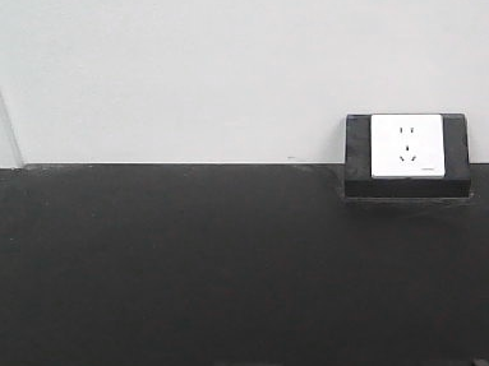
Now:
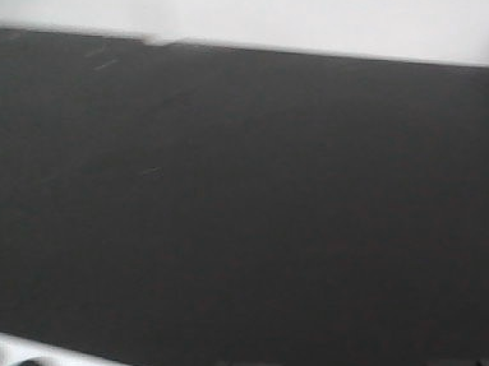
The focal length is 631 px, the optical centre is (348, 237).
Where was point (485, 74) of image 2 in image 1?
[325, 170]
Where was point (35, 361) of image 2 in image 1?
out of view
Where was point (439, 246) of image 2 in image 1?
[287, 328]
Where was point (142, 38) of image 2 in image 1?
out of view
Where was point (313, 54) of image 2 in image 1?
[166, 164]
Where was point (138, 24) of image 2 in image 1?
out of view
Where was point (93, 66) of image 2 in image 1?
out of view
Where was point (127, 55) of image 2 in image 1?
out of view
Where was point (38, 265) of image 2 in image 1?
out of view
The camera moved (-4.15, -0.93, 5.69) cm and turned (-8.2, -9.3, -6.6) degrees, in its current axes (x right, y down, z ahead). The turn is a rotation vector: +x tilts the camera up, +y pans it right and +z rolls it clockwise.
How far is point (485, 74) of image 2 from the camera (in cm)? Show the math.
Same point in image 1: (325, 170)
Lens distortion: small
With the camera's turn undone = (325, 170) rotated by (8.2, 9.3, 6.6) degrees = (442, 79)
Parallax in x = 442 - 485 = -43 px
Pixels from centre = 442 - 348 = 94 px
Depth = (focal length * move right - pixels from centre * move ahead) / parallax = (631 * (-4.15) - 94 * 5.69) / (-43) = (-2618.65 - 534.86) / (-43) = -3153.51 / (-43) = 73.3 cm
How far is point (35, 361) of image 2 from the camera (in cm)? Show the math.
Same point in image 1: out of view, so can't triangulate
Depth ≈ 31.8 cm
